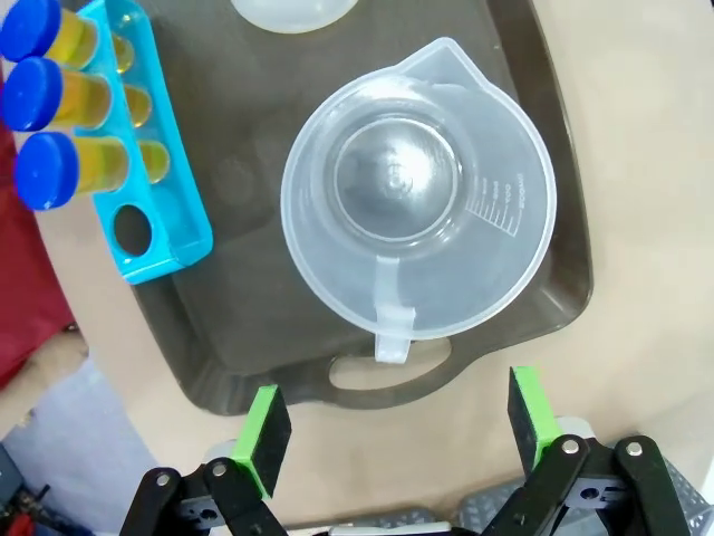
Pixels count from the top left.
- the small blue tube rack near [155, 213] depth from viewpoint: 0.190 m
- nearest to cam (pixel [98, 377]|pixel [674, 42]): Pixel [674, 42]
- pixel [626, 164] distance from lens: 0.239 m
- pixel [258, 86] observed depth: 0.222 m
